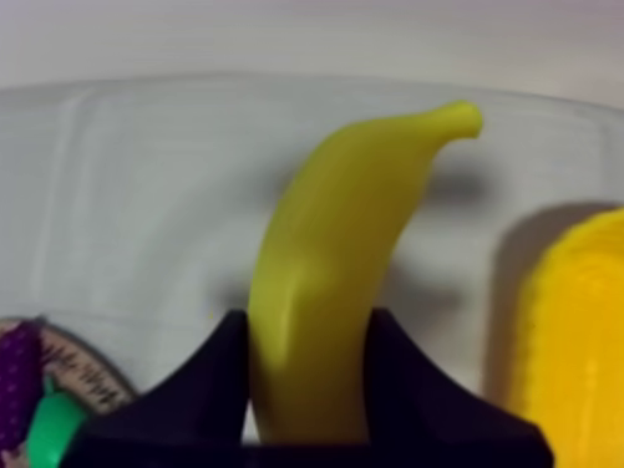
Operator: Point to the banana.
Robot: x=330, y=262
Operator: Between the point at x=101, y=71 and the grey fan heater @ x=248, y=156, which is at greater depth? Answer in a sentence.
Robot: I don't see a grey fan heater.
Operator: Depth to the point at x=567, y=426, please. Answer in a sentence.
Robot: From where the picture was taken, the point at x=567, y=426 is about 11.8 inches away.
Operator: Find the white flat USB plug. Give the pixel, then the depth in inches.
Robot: This photo doesn't show any white flat USB plug.
